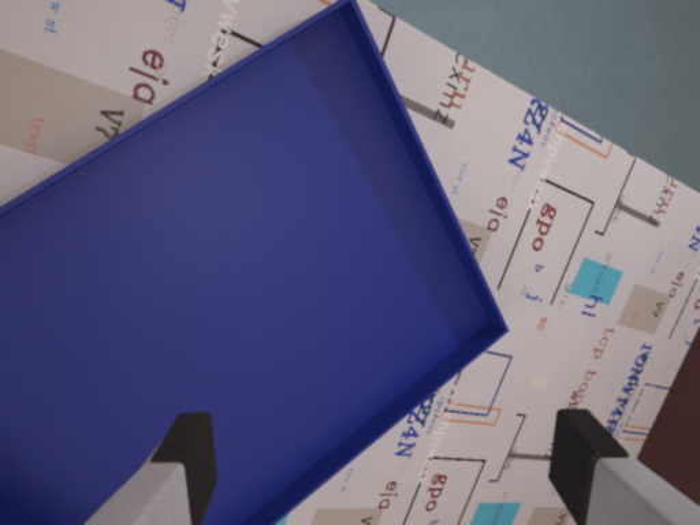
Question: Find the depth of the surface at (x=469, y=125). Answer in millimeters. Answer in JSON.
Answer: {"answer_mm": 257}

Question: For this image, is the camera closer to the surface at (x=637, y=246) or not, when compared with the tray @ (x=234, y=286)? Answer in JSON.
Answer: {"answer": false}

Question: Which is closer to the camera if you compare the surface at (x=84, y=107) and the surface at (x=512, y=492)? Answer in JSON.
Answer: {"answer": "surface at (x=84, y=107)"}

